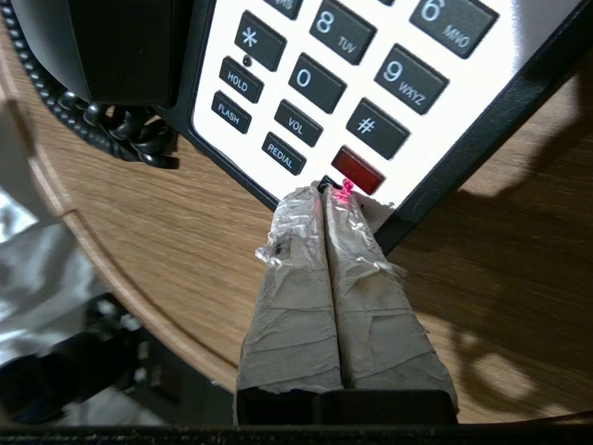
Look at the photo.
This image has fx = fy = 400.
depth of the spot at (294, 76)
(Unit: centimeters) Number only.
10.2
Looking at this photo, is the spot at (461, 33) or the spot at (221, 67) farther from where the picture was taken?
spot at (221, 67)
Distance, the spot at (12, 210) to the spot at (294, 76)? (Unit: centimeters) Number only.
55.3
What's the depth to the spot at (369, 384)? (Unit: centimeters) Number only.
7.2
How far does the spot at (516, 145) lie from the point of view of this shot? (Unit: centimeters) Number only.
11.8
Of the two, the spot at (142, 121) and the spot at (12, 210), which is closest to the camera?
spot at (142, 121)
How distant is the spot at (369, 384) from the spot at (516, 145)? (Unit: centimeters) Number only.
8.7
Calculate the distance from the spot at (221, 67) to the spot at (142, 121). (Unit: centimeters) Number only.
6.0
